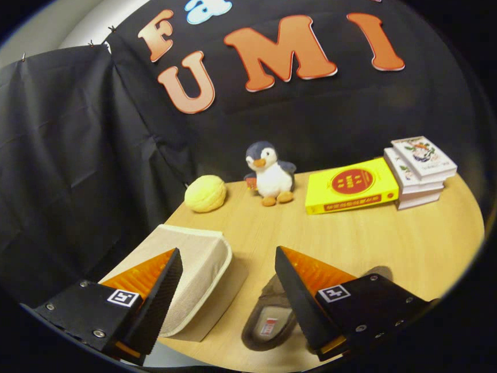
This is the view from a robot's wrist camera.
Query: Is the flat yellow book the wrong answer to 'which is more to the right in this image, the flat yellow book or the bumpy yellow ball?'
Result: No.
Query: Knock the flat yellow book into the plush penguin: which way does the plush penguin go on camera, right or left?
Result: Left.
